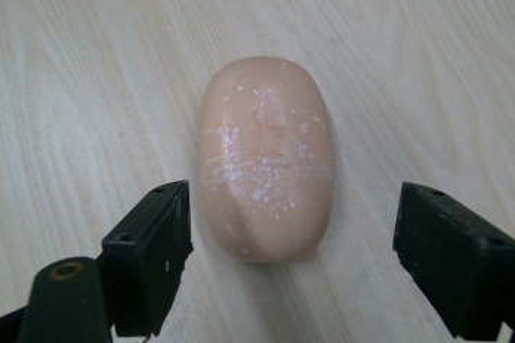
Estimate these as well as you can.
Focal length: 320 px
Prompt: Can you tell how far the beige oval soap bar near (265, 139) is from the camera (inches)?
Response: The beige oval soap bar near (265, 139) sits about 5 inches away.

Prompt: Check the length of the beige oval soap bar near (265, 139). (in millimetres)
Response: That's around 89 millimetres.

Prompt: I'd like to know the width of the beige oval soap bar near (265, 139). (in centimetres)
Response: Best guess: 6 centimetres.

